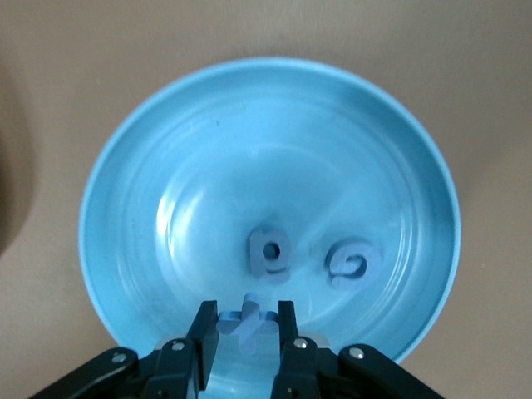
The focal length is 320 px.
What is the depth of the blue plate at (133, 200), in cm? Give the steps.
Physical size ≈ 19.0 cm
Edges: (81, 204), (459, 213)
Size in pixels = √((459 - 81)² + (213 - 204)²) = 378 px
Distance = focal length × physical size / size in pixels = 320 × 19.0 / 378 = 16.1 cm
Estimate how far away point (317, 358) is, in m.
0.110
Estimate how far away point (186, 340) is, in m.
0.118
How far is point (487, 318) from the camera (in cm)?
21.4
